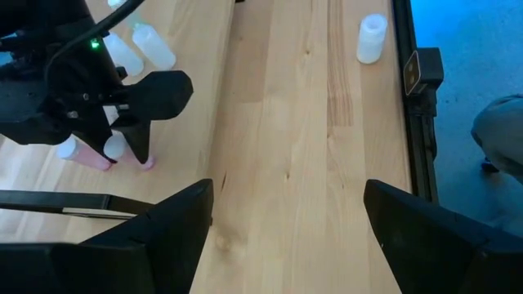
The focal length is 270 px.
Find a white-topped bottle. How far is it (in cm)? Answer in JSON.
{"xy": [117, 150], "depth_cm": 29.1}
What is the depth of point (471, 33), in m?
1.267
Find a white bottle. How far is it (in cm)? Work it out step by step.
Location: (373, 27)
Opposite edges: (359, 37), (384, 40)
Apparent size = sqrt((384 - 359)**2 + (40 - 37)**2) = 25 px
Physical size ~ 3.2 cm
Distance from the camera = focal length * physical size / apparent size = 270 * 3.2 / 25 = 34.6 cm
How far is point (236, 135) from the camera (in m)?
0.385
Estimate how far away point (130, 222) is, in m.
0.069
